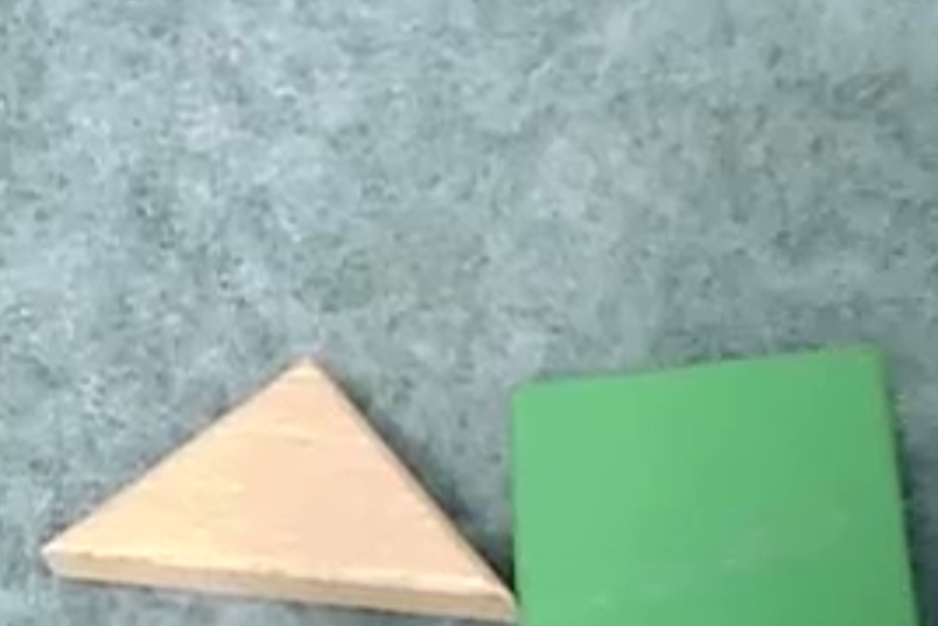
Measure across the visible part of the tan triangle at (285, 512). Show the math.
Actual size ≈ 2.7 cm
Opposite edges: (276, 599), (302, 363)
Apparent size = √((302 - 276)² + (599 - 363)²) = 237 px
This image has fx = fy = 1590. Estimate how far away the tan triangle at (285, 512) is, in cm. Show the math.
Distance = focal length · actual size / apparent size = 1590 · 2.7 / 237 = 18.1 cm
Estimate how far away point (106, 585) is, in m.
0.176
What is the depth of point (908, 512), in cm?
16.7
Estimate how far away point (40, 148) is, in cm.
18.9
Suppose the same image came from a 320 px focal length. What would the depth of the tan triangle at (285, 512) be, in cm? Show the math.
Distance = focal length · actual size / apparent size = 320 · 2.7 / 237 = 3.6 cm
